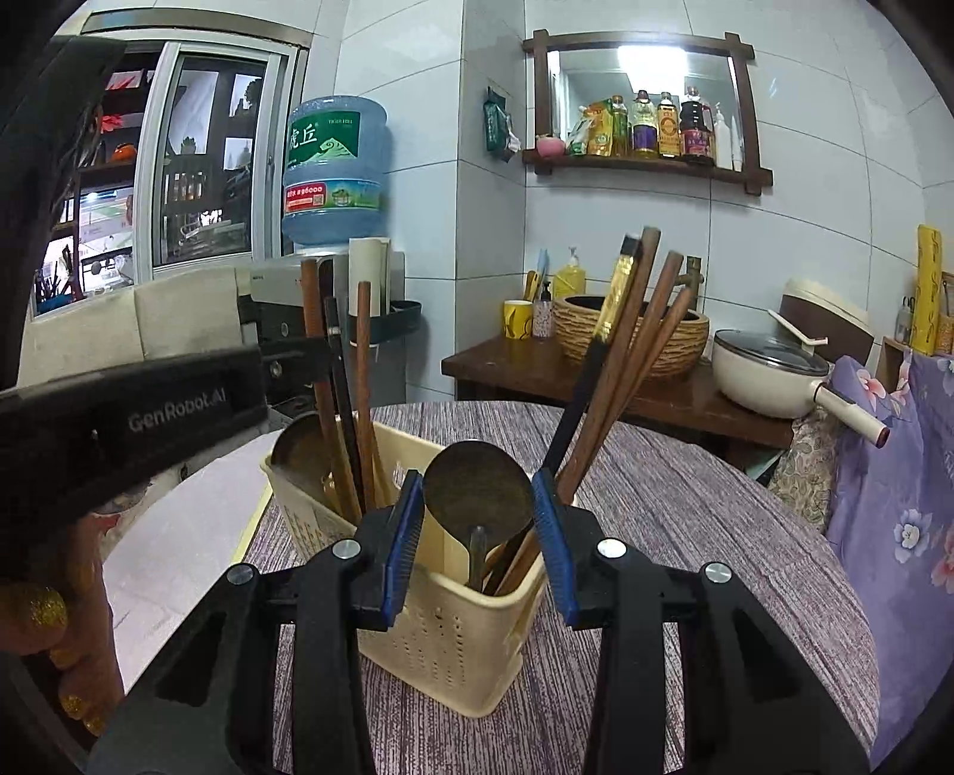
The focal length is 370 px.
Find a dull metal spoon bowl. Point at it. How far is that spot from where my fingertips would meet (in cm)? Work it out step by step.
Where the fingertips would meet: pixel (479, 487), depth ≈ 12.9 cm
Dull metal spoon bowl: pixel (477, 495), depth ≈ 12.0 cm
Ahead = object depth - fingertip depth = 12.0 - 12.9 = -0.9 cm
Right of the fingertips ≈ -0.1 cm
Down from the fingertips ≈ 0.1 cm
Straight-line distance = √(ahead² + right² + down²) = √((-0.9)² + (-0.1)² + 0.1²) = 0.9 cm
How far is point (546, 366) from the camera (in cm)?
82.3
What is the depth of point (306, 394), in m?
0.891
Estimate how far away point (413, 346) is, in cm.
97.7
